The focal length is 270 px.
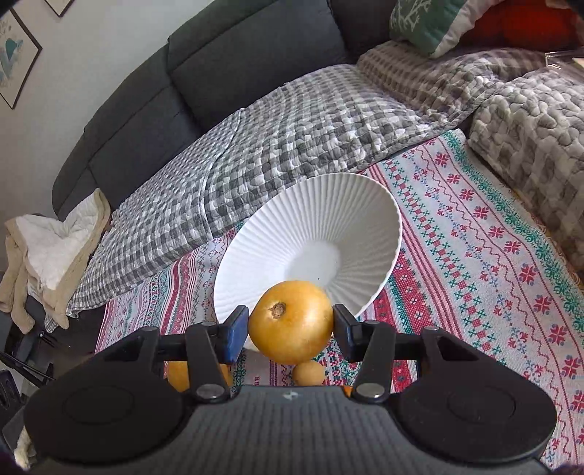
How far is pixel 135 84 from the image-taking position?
794mm

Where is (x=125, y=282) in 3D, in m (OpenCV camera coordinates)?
(-0.372, 0.078, 0.533)

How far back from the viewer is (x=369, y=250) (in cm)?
23.8

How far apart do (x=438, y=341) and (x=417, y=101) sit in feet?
1.270

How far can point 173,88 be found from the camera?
792 mm

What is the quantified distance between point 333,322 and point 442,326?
0.358ft

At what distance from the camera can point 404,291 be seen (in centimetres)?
21.5

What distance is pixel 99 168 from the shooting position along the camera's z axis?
954 mm

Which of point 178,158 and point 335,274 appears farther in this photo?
point 178,158

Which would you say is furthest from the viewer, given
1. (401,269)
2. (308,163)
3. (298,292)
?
(308,163)

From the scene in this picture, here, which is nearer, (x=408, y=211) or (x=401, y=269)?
(x=401, y=269)

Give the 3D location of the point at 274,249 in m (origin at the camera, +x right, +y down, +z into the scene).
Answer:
(-0.018, 0.002, 0.325)

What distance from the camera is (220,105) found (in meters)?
0.770

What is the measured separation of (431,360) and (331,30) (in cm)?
83.6

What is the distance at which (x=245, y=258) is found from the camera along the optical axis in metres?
0.326

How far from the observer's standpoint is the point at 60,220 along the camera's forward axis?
3.819ft

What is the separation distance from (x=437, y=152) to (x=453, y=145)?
0.023m

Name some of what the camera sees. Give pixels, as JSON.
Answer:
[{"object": "small yellow fruit", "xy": [308, 372]}]
